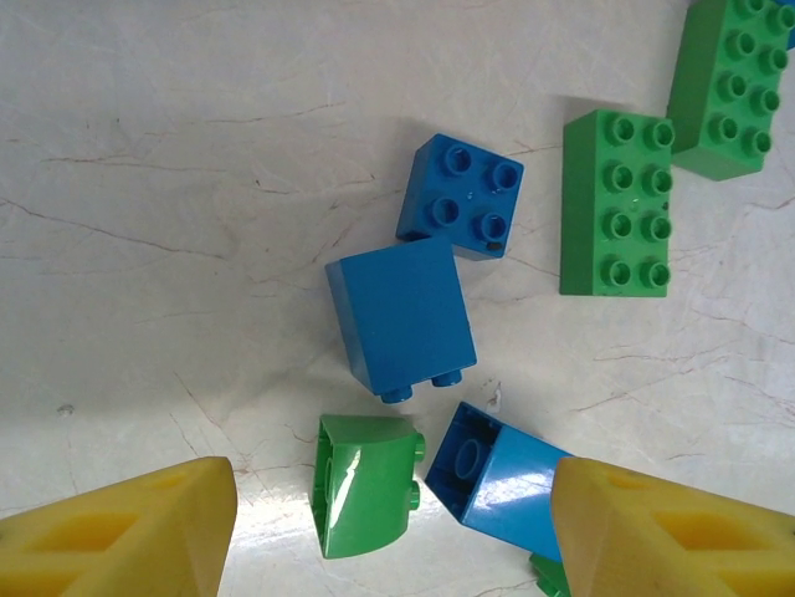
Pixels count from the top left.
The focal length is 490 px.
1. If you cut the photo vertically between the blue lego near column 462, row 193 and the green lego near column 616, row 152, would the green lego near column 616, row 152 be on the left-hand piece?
No
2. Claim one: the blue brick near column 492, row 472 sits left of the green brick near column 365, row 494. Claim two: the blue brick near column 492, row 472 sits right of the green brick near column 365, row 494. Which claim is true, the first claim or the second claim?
The second claim
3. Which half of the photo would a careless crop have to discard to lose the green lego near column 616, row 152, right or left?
Right
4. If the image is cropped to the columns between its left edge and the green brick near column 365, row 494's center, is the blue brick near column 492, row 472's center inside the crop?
No
